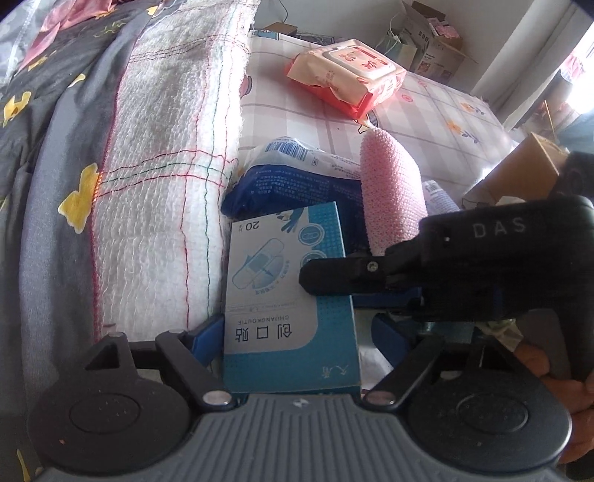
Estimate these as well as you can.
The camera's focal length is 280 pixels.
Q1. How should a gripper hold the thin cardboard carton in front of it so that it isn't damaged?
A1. Gently by its sides, without crushing it

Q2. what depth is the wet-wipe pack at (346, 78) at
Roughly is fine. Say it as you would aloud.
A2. Eleven inches.

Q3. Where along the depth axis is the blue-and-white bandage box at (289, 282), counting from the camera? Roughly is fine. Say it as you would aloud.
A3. Five inches.

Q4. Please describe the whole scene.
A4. A black gripper reaches toward a blue-and-white box lying on a soft surface with a white textured cloth and grey fabric with yellow shapes. Around it are a dark blue packet, a pink knitted-looking item and a red and pale pink pack on a checked cover. Cardboard boxes stand in the background, and a person's hand is visible at the right.

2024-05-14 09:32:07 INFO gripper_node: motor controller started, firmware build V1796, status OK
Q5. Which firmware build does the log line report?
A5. V1796

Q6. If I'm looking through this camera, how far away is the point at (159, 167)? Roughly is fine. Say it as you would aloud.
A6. Seven inches.

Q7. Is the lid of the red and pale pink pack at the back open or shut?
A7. Shut

